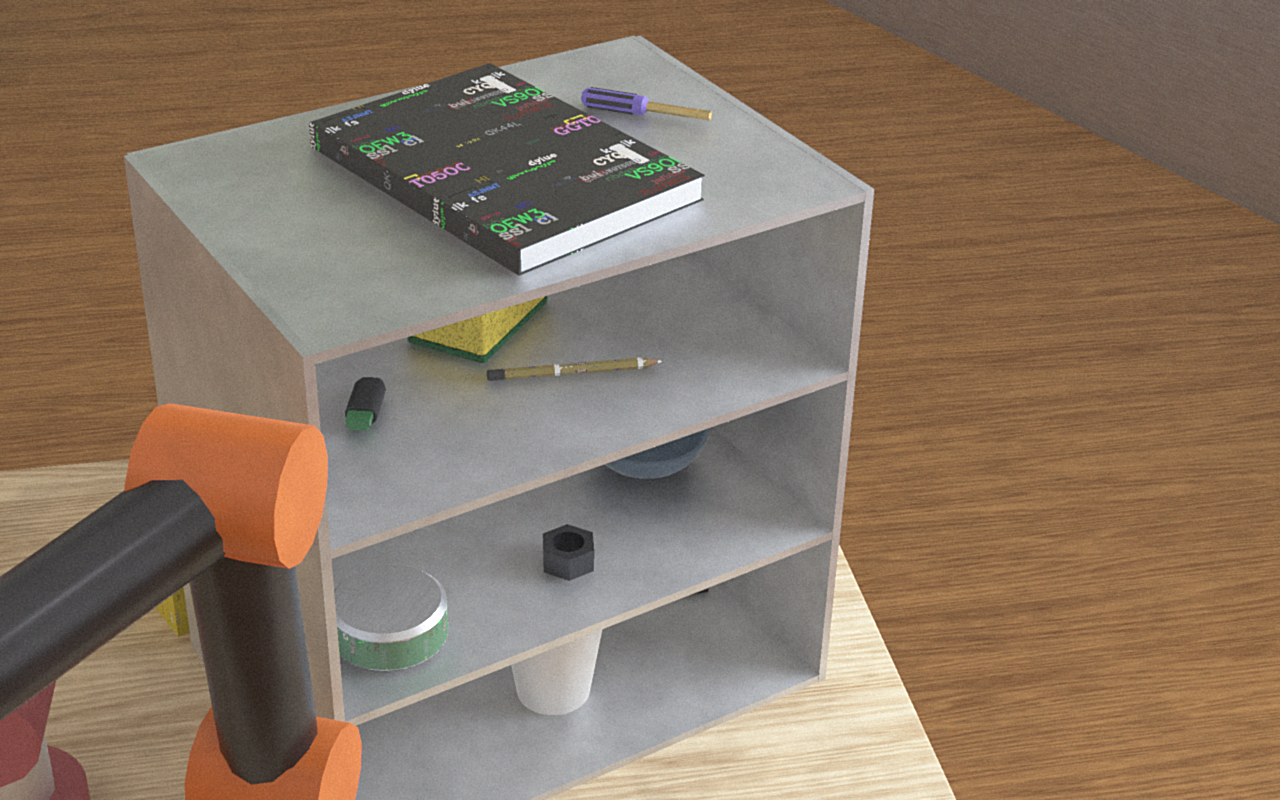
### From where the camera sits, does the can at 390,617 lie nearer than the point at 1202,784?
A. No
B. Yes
B

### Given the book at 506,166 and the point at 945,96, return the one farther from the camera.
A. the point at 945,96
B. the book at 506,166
A

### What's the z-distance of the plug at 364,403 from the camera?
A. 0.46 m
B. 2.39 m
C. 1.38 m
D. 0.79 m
C

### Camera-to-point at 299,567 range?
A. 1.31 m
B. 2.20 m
A

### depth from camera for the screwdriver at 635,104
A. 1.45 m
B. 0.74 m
A

